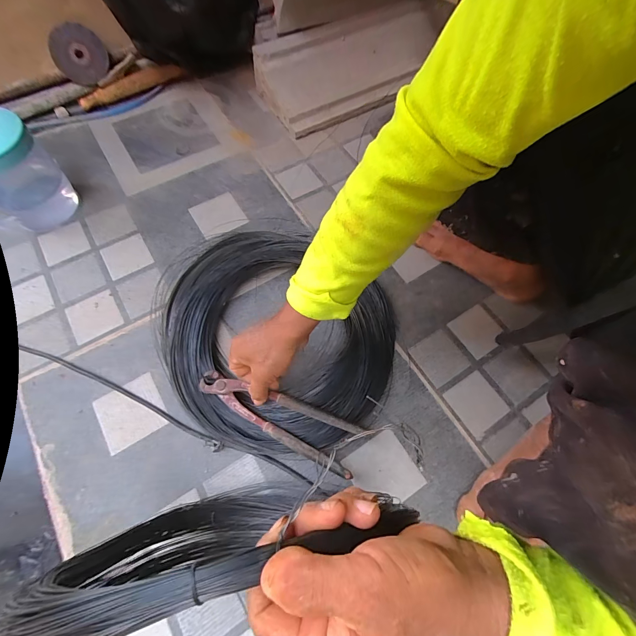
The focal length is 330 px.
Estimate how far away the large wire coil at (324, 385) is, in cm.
49.7
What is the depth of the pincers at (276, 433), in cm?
42.0
